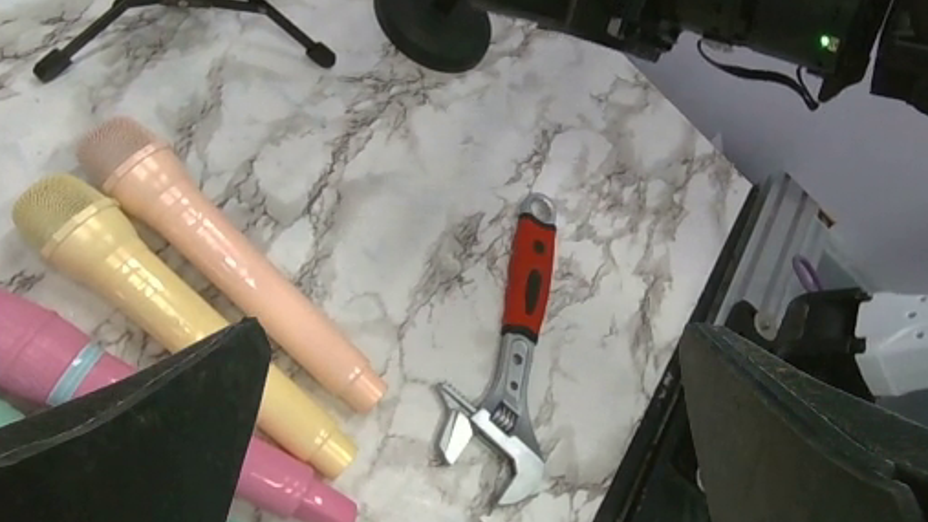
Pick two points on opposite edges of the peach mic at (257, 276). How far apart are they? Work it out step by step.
Physical span ≈ 22.8 cm
Endpoints: (94, 130), (383, 389)
Span in pixels = √((383 − 94)² + (389 − 130)²) = 388 px
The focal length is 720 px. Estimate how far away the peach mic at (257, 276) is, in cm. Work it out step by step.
Distance from the camera = focal length × physical span / span in pixels = 720 × 22.8 / 388 = 42.3 cm
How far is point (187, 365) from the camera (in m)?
0.115
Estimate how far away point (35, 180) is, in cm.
42.3
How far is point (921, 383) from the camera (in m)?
0.491
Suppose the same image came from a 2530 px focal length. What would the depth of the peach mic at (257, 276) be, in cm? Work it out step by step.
Distance from the camera = focal length × physical span / span in pixels = 2530 × 22.8 / 388 = 148.7 cm
